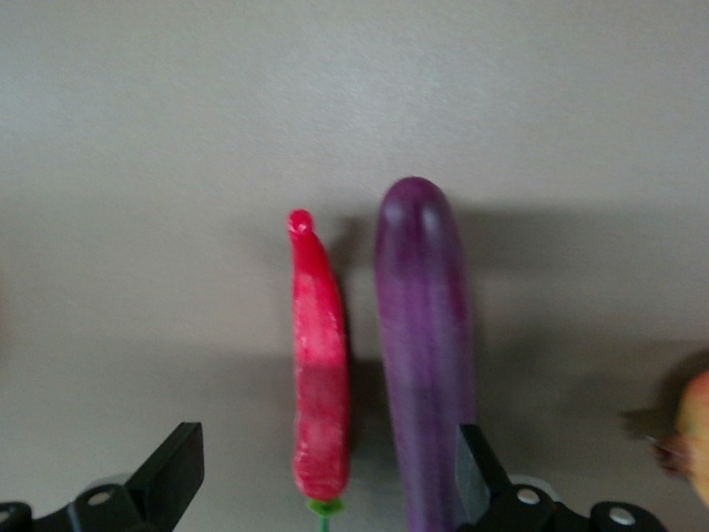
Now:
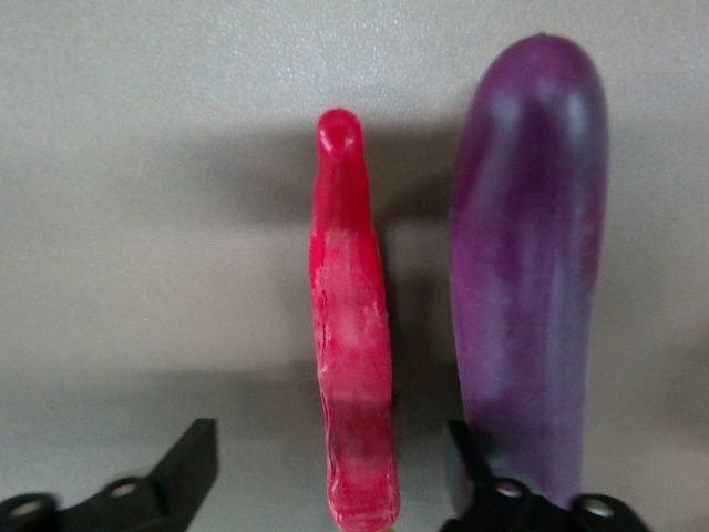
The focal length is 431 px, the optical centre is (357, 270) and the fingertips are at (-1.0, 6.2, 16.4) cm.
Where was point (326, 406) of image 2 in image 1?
[298, 397]
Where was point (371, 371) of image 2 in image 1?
[330, 374]
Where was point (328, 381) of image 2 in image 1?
[300, 380]
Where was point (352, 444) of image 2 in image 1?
[313, 427]
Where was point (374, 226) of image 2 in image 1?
[333, 274]
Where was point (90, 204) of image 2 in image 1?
[164, 245]
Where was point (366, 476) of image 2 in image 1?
[321, 451]
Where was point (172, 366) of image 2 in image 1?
[202, 357]
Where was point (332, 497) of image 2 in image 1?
[297, 465]
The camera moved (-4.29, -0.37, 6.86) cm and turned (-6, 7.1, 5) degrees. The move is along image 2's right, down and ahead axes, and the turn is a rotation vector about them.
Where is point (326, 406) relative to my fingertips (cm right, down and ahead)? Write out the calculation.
In image 1: (298, 397)
Lens distortion: small
Corrected for the turn = (298, 397) rotated by (6, -7.1, -5) degrees = (254, 359)
Shift in x = 254 − 326 = -72 px
Pixels from centre = 254 − 357 = -103 px
Depth = (focal length × move right − pixels from centre × move ahead) ÷ shift = (431 × (-4.29) − (-103) × 6.86) ÷ (-72) = (-1848.99 − (-706.58)) ÷ (-72) = -1142.41 ÷ (-72) = 15.9 cm
Right of the camera = (x − centre x) × depth ÷ focal length = (326 − 357) × 15.9 ÷ 431 = -1.1 cm
Down from the camera = (y − centre y) × depth ÷ focal length = (406 − 270) × 15.9 ÷ 431 = 5.0 cm
From the fingertips = (right, down, depth) − fingertips = (-1.1, 5.0, 15.9) − (-1.0, 6.2, 16.4) = (-0.1, -1.2, -0.5) cm
If I closed now, would that point be between the fingertips? maybe
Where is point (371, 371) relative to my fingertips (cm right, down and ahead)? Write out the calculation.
In image 1: (330, 374)
Lens distortion: small
Corrected for the turn = (330, 374) rotated by (6, -7.1, -5) degrees = (284, 333)
Shift in x = 284 − 371 = -87 px
Pixels from centre = 284 − 357 = -73 px
Depth = (focal length × move right − pixels from centre × move ahead) ÷ shift = (431 × (-4.29) − (-73) × 6.86) ÷ (-87) = (-1848.99 − (-500.78)) ÷ (-87) = -1348.21 ÷ (-87) = 15.5 cm
Right of the camera = (x − centre x) × depth ÷ focal length = (371 − 357) × 15.5 ÷ 431 = 0.5 cm
Down from the camera = (y − centre y) × depth ÷ focal length = (371 − 270) × 15.5 ÷ 431 = 3.6 cm
From the fingertips = (right, down, depth) − fingertips = (0.5, 3.6, 15.5) − (-1.0, 6.2, 16.4) = (1.5, -2.6, -0.9) cm
If I closed now, would that point be between the fingertips? no
